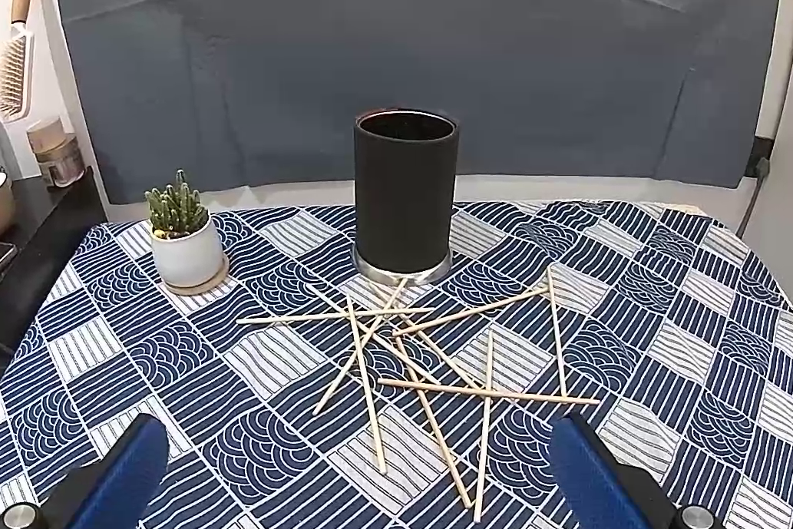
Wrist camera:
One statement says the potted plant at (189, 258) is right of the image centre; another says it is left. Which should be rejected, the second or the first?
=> The first.
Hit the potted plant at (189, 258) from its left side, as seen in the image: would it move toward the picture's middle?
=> Yes.
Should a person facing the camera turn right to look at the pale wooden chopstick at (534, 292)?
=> No.
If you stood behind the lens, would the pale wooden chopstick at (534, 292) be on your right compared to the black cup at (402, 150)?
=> Yes.
